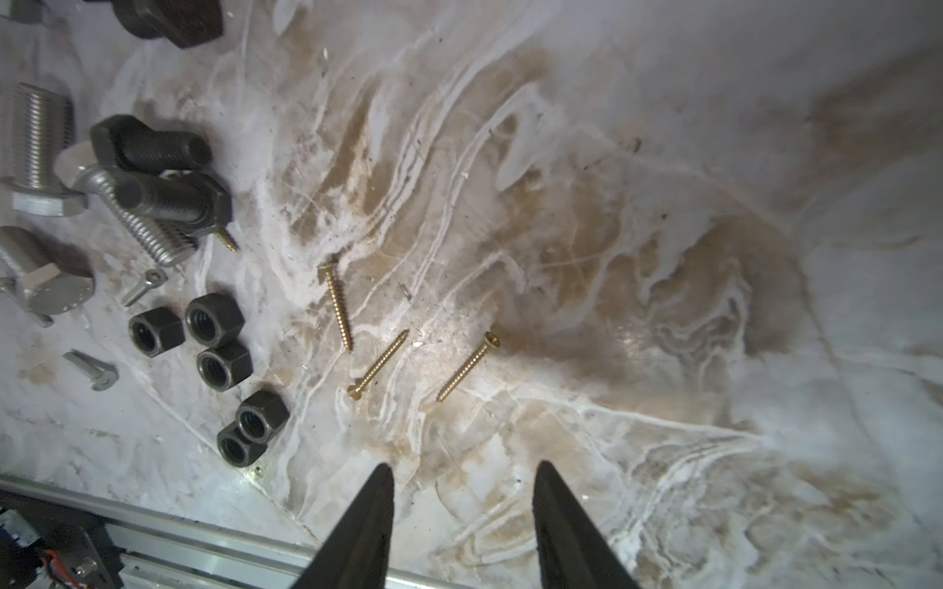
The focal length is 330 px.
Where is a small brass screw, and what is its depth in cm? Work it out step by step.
Location: (325, 266)
Edges: (326, 262), (352, 343)
Size in pixels = √((352 - 326)² + (343 - 262)²) = 85 px
Physical size ≈ 3.5 cm
Depth = focal length · physical size / size in pixels = 330 · 3.5 / 85 = 13.6 cm
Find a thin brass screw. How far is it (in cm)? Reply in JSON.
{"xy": [355, 389], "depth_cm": 14.7}
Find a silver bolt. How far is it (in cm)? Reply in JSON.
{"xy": [103, 379], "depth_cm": 19.4}
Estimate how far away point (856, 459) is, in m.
0.106
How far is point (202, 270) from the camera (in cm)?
15.8
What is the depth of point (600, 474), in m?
0.132
